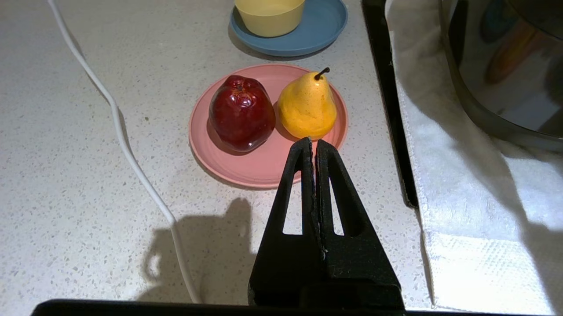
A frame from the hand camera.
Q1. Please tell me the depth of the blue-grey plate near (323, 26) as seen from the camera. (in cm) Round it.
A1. 48 cm.

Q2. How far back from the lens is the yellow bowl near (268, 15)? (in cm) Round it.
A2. About 43 cm from the camera.

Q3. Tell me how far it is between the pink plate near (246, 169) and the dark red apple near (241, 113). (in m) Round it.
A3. 0.07 m

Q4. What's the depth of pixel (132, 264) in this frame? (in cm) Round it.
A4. Somewhere near 28 cm.

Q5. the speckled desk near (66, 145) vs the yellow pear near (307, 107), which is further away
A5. Farther: the speckled desk

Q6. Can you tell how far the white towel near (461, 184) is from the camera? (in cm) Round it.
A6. 31 cm.

